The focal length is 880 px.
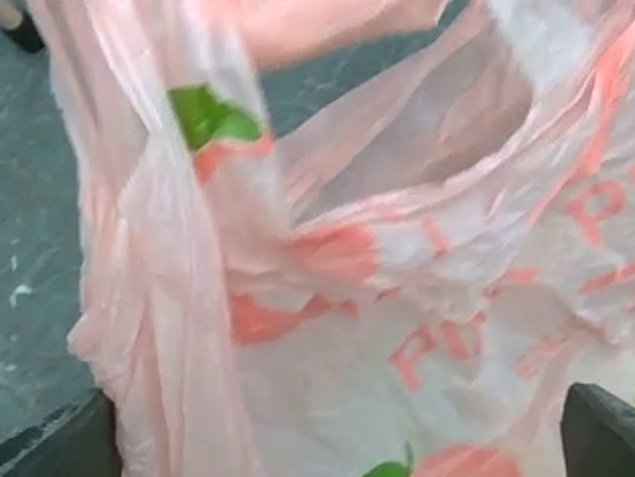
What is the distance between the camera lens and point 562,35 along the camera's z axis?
9.01 inches

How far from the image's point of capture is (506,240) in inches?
7.67

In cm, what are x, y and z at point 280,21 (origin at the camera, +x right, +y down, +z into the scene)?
(-0.7, -4.0, 16.7)

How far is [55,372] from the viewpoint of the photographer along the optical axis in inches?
15.99

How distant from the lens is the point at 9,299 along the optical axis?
1.405 feet

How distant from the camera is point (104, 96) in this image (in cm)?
13.6

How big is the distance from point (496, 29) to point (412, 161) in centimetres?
4.0

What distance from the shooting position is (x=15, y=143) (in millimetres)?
486

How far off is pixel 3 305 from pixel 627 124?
31.0 cm

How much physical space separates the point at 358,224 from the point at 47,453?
7.7 cm

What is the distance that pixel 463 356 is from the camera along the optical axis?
0.22 meters

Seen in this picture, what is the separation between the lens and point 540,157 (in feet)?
0.68

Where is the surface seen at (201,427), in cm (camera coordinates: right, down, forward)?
(-1.8, 3.0, 13.9)

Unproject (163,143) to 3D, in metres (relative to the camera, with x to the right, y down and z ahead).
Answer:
(-0.023, -0.014, 0.134)

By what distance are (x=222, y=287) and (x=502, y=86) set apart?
11.7 centimetres

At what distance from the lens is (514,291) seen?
0.22 m
